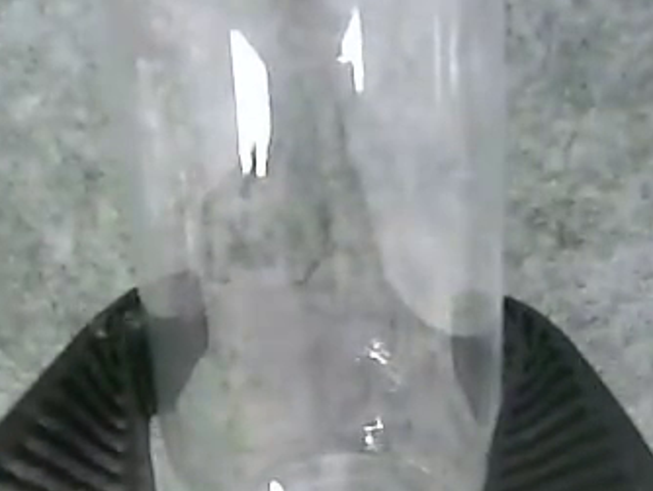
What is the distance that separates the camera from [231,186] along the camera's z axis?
0.372 ft

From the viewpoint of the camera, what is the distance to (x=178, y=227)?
117 millimetres

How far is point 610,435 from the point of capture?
0.097m

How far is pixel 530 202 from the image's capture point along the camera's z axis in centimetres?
12.3

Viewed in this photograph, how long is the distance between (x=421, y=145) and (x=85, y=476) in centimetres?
5.4

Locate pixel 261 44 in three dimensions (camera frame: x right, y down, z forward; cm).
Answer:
(-0.8, -2.4, 10.5)

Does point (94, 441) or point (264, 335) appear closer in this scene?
point (94, 441)

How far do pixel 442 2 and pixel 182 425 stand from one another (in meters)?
0.068

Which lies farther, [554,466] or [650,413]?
[650,413]

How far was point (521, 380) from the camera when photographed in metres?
0.107

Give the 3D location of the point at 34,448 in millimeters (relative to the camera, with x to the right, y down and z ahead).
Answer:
(-30, 21, 96)

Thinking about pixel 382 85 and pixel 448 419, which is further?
pixel 448 419

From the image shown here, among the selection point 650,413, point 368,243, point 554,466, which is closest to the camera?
point 554,466

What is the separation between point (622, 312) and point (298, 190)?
0.178 feet

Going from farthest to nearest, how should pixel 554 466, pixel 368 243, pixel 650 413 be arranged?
pixel 650 413, pixel 368 243, pixel 554 466

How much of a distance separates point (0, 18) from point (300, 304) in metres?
0.053

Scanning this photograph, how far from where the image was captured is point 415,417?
5.04 inches

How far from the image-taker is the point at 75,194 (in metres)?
0.122

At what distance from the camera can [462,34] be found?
0.353ft

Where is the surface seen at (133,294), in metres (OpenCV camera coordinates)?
(-0.026, 0.007, 0.123)

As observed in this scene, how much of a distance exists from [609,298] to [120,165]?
73 mm

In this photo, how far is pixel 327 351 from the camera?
0.404ft

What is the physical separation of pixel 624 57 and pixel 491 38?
0.064 ft
